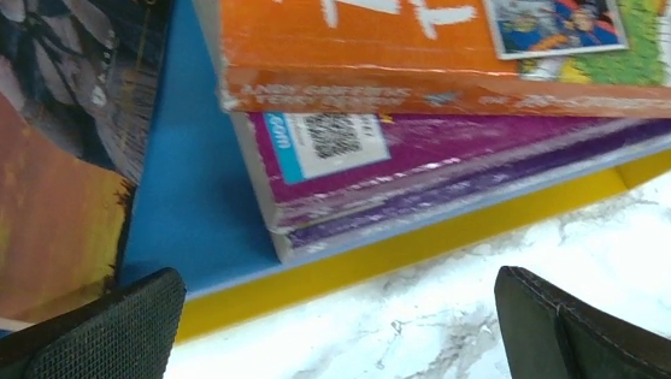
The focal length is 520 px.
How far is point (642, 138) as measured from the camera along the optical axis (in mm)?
184

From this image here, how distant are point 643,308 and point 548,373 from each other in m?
0.29

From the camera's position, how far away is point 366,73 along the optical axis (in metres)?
0.12

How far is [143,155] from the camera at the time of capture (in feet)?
0.54

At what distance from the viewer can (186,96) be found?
179 millimetres

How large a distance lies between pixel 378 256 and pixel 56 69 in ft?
0.71

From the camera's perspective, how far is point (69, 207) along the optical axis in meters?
0.13

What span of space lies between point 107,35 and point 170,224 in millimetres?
57

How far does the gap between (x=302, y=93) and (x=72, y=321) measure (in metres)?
0.07

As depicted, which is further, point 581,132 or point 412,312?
point 412,312

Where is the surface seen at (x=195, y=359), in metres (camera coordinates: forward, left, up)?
(0.285, 0.076, -0.093)

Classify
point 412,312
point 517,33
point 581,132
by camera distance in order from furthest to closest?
point 412,312 → point 581,132 → point 517,33

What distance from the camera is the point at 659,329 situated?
1.116 ft

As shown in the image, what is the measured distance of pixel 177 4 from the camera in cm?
18.9

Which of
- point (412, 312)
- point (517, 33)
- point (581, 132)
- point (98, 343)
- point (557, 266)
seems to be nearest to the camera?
point (98, 343)

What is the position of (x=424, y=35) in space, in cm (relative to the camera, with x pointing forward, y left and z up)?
(11.9, -2.0, 3.5)

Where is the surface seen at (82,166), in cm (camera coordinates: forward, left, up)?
(13.5, 6.3, 0.6)

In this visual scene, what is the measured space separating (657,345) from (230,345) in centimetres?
24.3

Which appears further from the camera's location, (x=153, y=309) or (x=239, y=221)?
(x=239, y=221)

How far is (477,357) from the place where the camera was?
31.2 cm

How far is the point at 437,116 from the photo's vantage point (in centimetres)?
14.2

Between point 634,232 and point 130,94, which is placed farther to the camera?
point 634,232

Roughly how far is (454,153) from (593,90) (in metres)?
0.04
